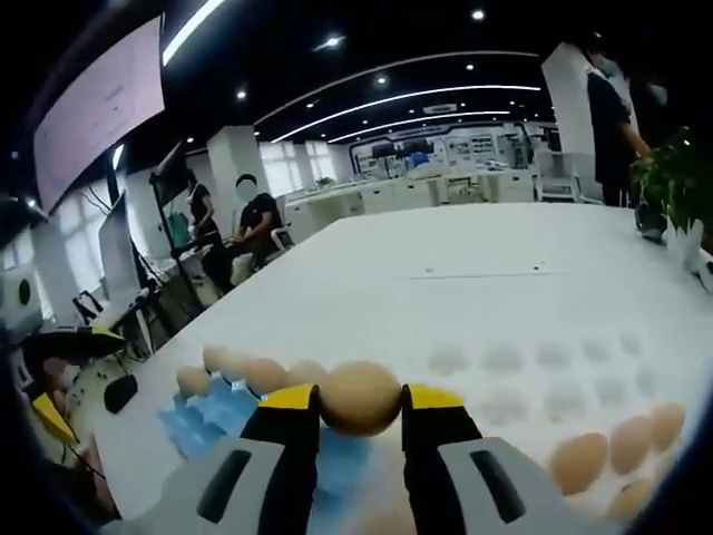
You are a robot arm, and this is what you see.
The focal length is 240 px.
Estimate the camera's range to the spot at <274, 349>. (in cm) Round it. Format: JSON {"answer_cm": 31}
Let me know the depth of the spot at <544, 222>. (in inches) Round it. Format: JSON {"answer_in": 20}
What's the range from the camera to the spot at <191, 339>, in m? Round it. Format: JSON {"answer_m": 0.38}
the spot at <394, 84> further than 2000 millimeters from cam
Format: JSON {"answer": true}
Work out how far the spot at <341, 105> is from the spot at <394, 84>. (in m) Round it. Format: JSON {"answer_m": 1.28}
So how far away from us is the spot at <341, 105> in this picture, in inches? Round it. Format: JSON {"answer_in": 162}
